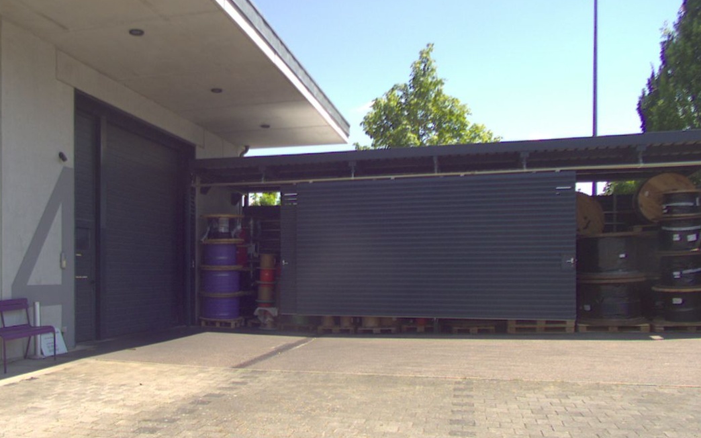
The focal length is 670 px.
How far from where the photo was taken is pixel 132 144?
13.2 meters

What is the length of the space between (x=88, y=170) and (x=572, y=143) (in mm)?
8920

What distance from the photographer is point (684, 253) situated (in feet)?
44.1

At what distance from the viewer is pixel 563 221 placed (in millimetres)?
13358

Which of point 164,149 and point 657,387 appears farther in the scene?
point 164,149

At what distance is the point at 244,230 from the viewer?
1628 centimetres

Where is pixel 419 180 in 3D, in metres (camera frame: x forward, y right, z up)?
(13.86, 1.33, 0.74)

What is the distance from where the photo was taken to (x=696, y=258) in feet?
44.3

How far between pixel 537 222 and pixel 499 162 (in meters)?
2.47

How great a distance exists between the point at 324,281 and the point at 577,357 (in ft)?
18.2

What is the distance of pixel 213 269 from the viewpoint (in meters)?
14.8

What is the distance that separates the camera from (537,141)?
533 inches

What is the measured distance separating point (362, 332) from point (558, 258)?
3.94m

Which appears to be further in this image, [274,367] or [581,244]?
[581,244]

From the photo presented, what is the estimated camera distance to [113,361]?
8.88m

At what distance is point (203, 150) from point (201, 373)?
8769 mm

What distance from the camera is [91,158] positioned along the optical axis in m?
11.5

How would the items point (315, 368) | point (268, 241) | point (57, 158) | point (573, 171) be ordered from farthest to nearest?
point (268, 241) → point (573, 171) → point (57, 158) → point (315, 368)

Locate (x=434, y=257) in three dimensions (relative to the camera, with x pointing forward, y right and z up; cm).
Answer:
(1373, 160, -75)

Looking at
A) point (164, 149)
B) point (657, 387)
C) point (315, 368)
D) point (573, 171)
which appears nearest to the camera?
point (657, 387)

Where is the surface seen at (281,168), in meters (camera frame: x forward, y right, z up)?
(15.37, -1.59, 1.11)

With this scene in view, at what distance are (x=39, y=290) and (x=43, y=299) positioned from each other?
164 millimetres

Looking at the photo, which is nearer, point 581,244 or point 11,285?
point 11,285
